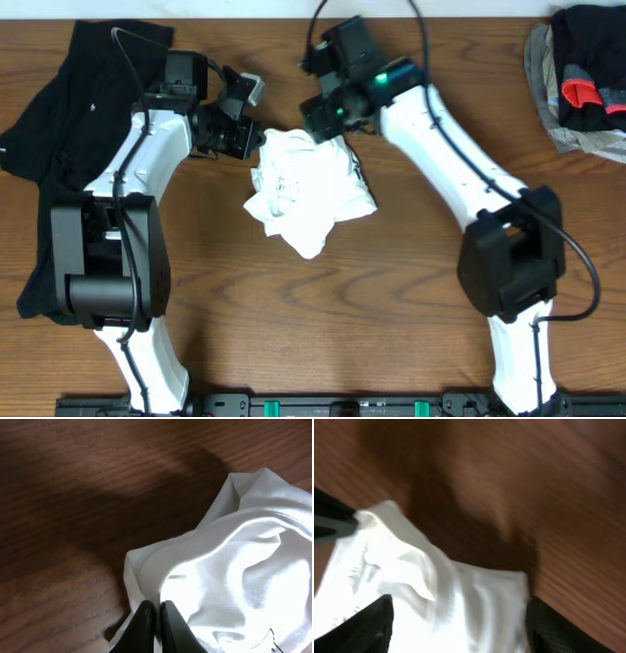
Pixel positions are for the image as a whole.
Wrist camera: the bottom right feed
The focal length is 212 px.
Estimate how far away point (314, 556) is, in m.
0.245
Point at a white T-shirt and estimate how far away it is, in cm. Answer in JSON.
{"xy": [448, 594], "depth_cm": 14.1}
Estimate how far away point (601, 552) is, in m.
0.200
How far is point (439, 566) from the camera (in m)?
0.149
